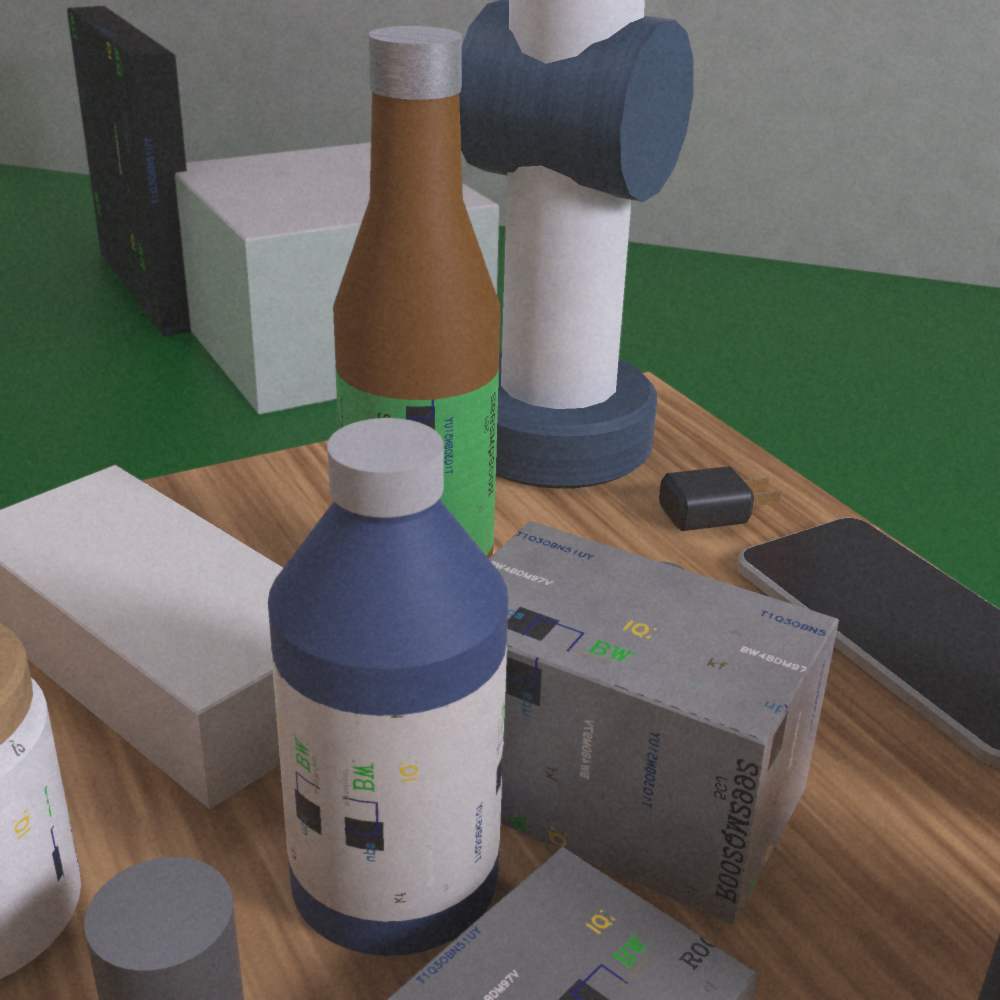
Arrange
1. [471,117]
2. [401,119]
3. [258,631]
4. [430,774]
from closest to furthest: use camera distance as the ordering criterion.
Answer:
[430,774] → [401,119] → [258,631] → [471,117]

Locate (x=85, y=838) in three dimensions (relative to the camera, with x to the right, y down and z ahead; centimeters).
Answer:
(-13.6, 11.1, 41.5)

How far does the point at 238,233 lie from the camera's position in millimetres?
2227

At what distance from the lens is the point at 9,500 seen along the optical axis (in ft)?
6.83

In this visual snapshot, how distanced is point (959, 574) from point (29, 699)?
5.998 feet

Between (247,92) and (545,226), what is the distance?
305.4cm

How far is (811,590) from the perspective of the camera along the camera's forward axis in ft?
1.76

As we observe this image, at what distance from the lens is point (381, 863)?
0.36m

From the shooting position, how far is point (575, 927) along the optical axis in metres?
0.35

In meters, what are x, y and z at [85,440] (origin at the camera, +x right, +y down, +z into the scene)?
(-0.742, -0.107, 2.267)

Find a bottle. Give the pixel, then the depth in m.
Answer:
(422, 277), 0.426 m

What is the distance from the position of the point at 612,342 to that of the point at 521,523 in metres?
0.10

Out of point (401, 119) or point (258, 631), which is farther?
point (258, 631)

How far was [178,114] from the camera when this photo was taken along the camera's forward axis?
2473mm

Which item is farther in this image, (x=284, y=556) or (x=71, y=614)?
(x=284, y=556)

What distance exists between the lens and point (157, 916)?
325mm

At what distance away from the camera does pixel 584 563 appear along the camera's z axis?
16.89 inches

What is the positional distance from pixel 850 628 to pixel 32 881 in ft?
1.05
